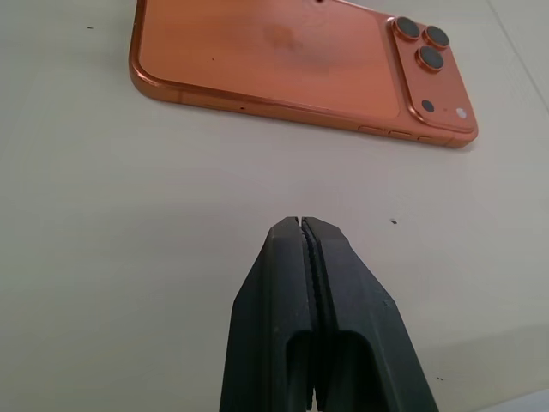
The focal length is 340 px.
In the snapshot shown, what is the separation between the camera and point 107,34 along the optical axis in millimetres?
134

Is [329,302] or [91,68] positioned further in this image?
[91,68]

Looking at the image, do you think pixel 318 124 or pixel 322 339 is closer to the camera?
pixel 322 339

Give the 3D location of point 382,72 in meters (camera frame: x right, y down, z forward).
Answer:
(0.057, -0.068, 0.170)

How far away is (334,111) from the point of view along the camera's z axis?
0.149m

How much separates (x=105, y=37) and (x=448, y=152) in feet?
0.543

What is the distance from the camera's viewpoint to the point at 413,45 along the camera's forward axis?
185 mm

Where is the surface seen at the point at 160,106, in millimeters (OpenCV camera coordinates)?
(-42, -38, 128)

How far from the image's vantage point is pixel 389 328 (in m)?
0.060

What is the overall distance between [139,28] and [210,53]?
0.094 ft

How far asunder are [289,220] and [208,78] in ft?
0.250

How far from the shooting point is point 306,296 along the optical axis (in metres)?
0.064

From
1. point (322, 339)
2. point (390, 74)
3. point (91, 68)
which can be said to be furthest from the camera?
point (390, 74)

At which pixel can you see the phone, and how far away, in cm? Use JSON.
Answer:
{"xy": [274, 57], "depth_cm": 15.1}

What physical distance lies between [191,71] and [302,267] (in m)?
0.098

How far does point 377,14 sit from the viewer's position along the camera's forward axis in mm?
189

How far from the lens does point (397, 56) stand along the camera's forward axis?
178 millimetres

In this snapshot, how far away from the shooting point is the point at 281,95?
142 millimetres
